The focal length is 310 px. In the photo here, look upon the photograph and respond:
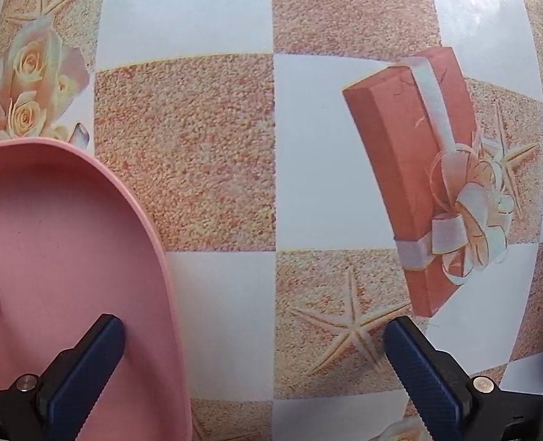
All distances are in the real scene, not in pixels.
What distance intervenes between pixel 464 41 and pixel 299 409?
0.169 metres

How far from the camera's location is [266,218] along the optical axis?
0.332ft

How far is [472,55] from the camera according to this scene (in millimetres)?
94

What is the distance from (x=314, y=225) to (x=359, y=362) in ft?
0.200

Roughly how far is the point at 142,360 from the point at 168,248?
0.047m

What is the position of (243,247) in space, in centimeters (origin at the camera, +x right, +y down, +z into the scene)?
(-0.9, 0.9, 10.3)

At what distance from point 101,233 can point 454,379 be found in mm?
120

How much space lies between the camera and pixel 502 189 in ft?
0.344

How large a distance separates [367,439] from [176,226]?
0.451ft

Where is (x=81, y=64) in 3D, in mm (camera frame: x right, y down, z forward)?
(-67, -57, 87)

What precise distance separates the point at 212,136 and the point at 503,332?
16.2cm

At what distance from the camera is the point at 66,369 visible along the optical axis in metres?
0.062

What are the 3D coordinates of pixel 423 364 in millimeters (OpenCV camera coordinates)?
(44, 41, 75)

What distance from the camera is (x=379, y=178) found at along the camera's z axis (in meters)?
0.101

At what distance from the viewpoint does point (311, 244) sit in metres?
0.104

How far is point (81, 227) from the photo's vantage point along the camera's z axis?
0.323 feet

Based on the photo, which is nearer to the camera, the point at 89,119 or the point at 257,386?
the point at 89,119

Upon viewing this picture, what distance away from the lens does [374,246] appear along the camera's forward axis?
0.105m

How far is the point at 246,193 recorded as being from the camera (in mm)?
99

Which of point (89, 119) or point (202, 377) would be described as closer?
point (89, 119)
